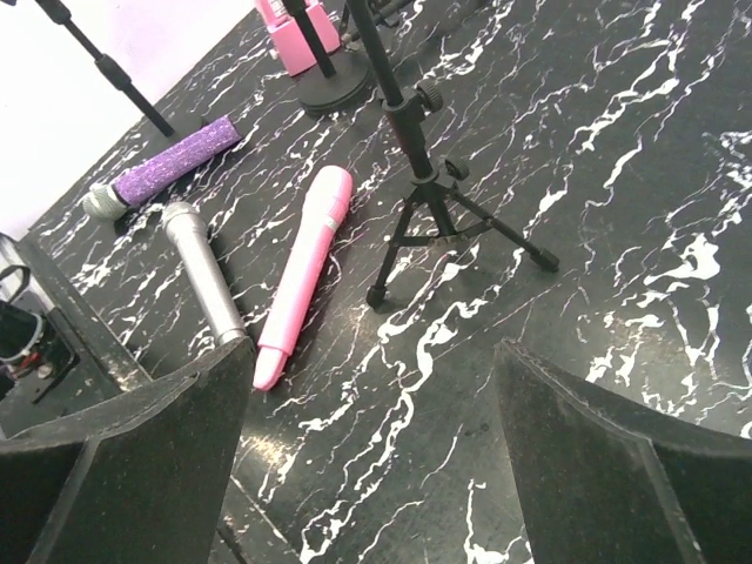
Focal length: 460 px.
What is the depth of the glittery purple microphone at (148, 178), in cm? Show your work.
Actual span ≈ 23.5 cm
Edges: (86, 212), (236, 132)
Span in the image = √((236 − 86)² + (212 − 132)²) = 170 px
Depth = focal length × actual span / span in the image = 460 × 23.5 / 170 = 63.6 cm
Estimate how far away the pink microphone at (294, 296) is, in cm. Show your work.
Actual span ≈ 23.3 cm
Edges: (264, 389), (338, 167)
Span in the image = √((338 − 264)² + (389 − 167)²) = 234 px
Depth = focal length × actual span / span in the image = 460 × 23.3 / 234 = 45.8 cm
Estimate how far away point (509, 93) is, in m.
0.50
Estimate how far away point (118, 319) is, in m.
0.55
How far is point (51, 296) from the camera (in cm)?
62.9
